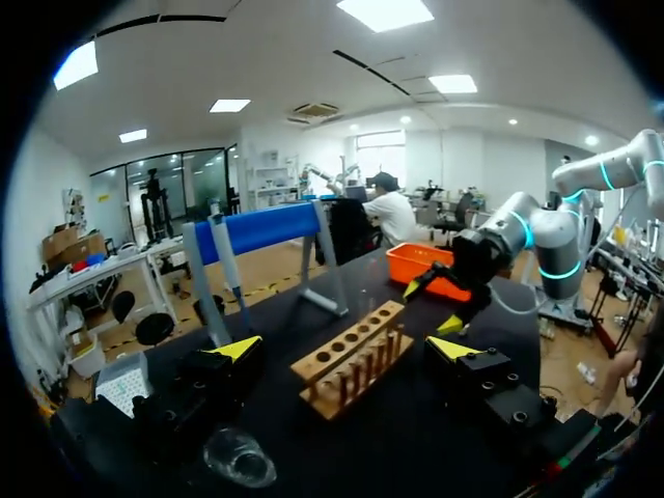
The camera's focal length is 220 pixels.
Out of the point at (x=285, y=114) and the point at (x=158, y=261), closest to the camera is the point at (x=158, y=261).
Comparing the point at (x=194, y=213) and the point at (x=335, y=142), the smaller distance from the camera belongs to the point at (x=194, y=213).
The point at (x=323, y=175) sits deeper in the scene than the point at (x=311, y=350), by 2.46 m.
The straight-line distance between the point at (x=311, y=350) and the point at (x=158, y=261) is 3.12 m.
